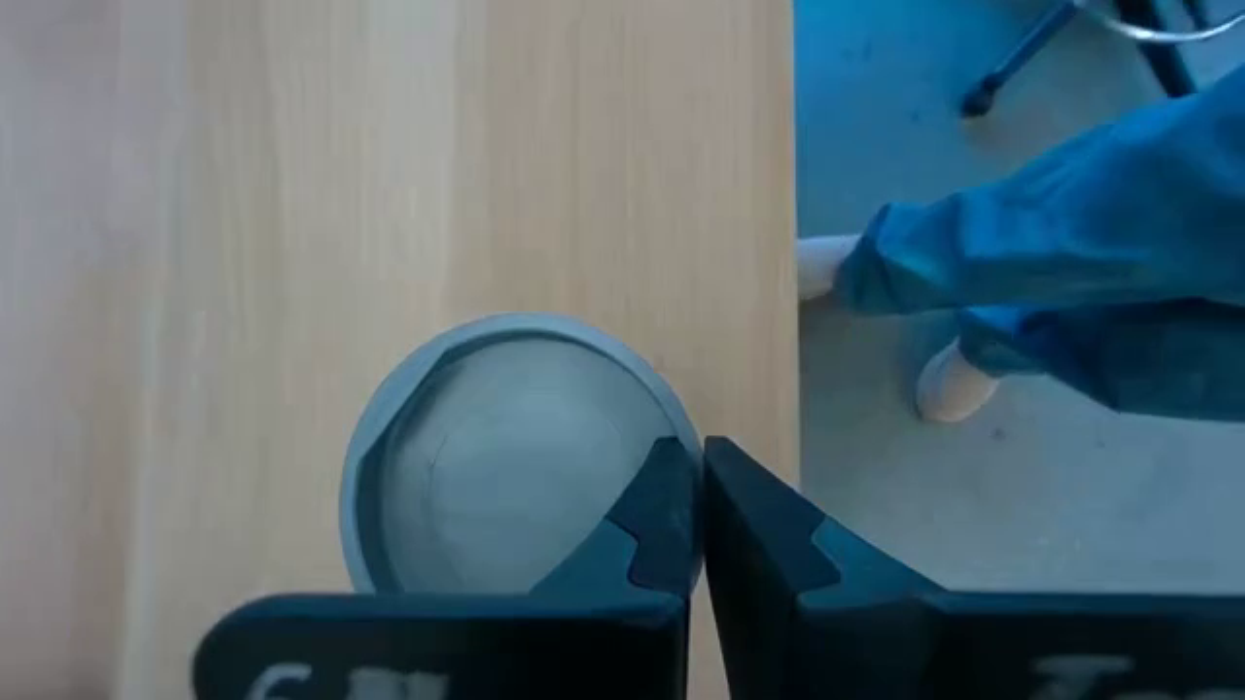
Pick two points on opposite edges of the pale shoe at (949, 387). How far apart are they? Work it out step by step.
Physical span ≈ 11.2 cm
Edges: (924, 367), (975, 409)
Apparent span = √((975 − 924)² + (409 − 367)²) = 66 px
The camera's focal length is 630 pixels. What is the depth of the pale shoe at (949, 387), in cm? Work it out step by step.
Depth = focal length × physical span ÷ apparent span = 630 × 11.2 ÷ 66 = 106.9 cm
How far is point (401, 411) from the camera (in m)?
0.116
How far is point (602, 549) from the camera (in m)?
0.066
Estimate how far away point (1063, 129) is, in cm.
124.6
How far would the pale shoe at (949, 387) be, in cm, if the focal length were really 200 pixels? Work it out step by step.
Depth = focal length × physical span ÷ apparent span = 200 × 11.2 ÷ 66 = 33.9 cm
